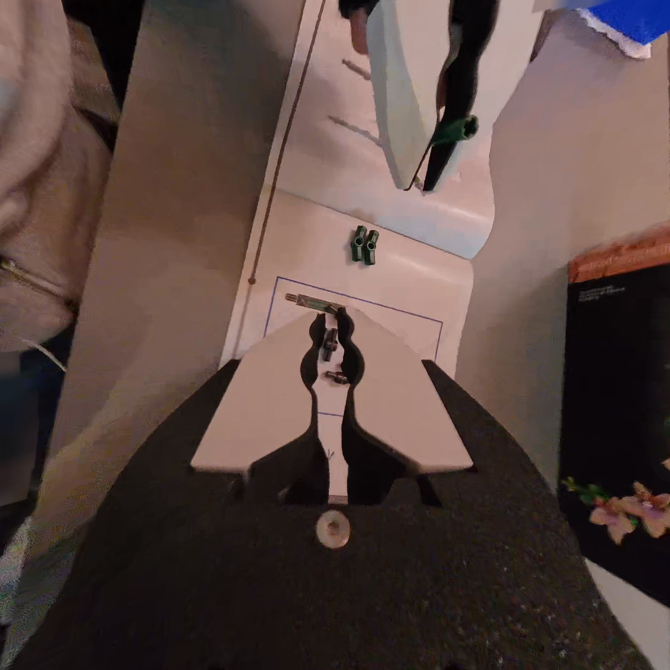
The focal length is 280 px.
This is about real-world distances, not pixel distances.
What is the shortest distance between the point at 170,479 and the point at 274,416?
2.6 cm

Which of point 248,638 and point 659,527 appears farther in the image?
point 659,527

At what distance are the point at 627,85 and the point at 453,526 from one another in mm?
546

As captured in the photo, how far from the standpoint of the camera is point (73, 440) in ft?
0.487

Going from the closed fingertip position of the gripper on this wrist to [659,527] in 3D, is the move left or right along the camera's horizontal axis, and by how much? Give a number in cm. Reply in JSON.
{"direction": "right", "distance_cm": 22.4}

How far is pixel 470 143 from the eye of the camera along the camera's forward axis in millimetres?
116

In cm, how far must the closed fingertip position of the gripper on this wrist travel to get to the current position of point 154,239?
11.8

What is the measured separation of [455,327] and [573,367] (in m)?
0.130

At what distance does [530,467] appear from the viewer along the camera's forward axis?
0.063 metres

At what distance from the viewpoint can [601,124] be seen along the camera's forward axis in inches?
12.33

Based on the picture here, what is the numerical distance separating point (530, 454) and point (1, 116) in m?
0.402

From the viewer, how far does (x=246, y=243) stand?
184 millimetres

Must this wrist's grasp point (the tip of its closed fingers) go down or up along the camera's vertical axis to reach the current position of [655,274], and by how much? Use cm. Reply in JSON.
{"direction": "up", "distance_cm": 3.6}

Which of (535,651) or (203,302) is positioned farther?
(203,302)

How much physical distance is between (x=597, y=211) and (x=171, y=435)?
42.6cm

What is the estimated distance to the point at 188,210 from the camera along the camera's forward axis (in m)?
0.174

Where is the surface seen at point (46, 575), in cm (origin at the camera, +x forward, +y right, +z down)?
(14.1, -14.5, 12.1)

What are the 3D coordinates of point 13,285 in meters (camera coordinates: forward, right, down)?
(0.163, -0.186, -0.029)

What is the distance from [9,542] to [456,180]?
56.9 centimetres

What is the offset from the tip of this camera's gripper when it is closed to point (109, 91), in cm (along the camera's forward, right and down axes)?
(10.3, -19.7, -20.3)

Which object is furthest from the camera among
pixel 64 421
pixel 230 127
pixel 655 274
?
pixel 655 274

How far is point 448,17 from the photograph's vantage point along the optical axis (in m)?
0.095

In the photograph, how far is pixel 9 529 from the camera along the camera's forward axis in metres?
0.279

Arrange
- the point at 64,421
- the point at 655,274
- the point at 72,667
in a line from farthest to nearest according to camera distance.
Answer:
the point at 655,274 → the point at 64,421 → the point at 72,667

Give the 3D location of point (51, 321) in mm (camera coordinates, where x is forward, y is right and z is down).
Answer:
(187, -188, -9)

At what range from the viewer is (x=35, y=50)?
5.26 inches

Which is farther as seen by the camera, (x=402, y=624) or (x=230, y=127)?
(x=230, y=127)
